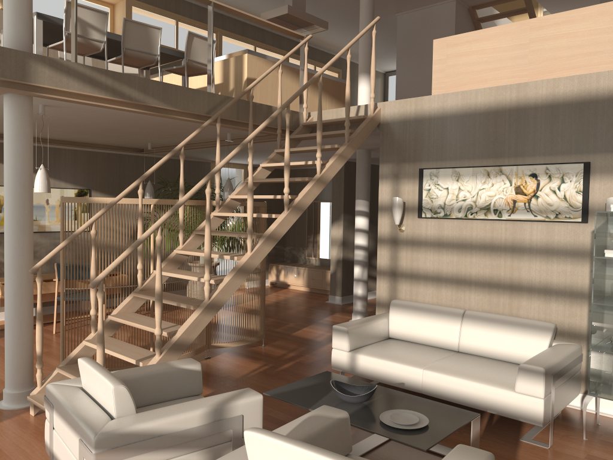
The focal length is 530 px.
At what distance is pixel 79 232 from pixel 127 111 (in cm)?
119

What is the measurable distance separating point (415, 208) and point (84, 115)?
11.4 ft

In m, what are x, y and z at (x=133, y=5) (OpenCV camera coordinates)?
(-2.69, -3.51, 8.28)

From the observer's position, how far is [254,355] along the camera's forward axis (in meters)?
5.67

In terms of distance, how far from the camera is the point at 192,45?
5905 mm

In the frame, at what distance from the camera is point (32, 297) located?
13.7 feet

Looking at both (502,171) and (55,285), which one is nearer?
(502,171)

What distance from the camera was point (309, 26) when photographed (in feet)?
26.7

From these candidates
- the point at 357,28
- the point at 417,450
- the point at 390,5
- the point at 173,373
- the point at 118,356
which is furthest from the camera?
the point at 357,28

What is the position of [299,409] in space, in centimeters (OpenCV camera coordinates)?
(-5, 141, 418)

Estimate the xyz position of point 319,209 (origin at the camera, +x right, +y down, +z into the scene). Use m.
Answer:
(0.27, -0.39, 10.45)

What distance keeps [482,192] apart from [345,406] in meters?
2.42

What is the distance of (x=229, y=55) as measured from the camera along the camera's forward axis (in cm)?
711

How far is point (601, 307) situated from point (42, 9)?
795 cm

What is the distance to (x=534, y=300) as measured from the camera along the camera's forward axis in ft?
14.9

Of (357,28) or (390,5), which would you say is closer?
(390,5)

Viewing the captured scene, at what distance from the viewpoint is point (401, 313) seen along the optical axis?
4.88 metres

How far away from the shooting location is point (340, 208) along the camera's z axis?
8772 millimetres

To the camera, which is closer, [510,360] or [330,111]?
[510,360]

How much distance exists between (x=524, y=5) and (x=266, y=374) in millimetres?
11216

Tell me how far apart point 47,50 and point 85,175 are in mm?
2821

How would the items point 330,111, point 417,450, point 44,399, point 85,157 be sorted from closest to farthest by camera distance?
point 44,399, point 417,450, point 330,111, point 85,157

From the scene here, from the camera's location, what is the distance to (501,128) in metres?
4.71
